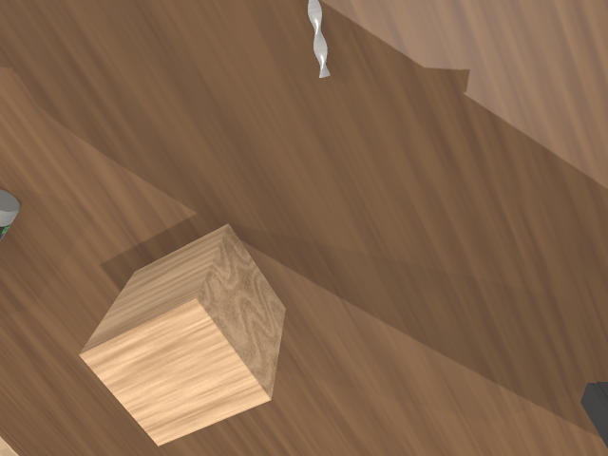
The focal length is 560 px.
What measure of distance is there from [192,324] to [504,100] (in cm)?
14.6

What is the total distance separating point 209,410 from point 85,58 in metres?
0.145

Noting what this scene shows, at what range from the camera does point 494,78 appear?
0.216m

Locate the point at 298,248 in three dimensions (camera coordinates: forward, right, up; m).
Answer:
(0.252, -0.002, -0.009)

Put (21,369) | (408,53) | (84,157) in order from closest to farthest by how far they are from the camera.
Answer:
(408,53)
(84,157)
(21,369)

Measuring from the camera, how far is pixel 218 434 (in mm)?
302

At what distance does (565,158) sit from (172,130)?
6.32 inches

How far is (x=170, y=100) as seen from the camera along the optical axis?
0.227 m

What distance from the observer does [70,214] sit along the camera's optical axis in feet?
0.826

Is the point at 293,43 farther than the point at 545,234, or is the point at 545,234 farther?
the point at 545,234

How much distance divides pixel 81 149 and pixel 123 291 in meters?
0.063

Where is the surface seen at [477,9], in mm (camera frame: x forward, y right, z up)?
(206, 63, 80)

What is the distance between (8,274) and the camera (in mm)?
267

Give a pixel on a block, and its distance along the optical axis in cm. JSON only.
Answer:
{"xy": [190, 338], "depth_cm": 20.0}

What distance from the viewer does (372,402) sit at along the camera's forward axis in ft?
0.941

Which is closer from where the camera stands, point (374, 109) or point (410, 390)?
point (374, 109)

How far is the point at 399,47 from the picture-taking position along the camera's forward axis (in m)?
0.214

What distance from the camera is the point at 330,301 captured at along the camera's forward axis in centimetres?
26.3
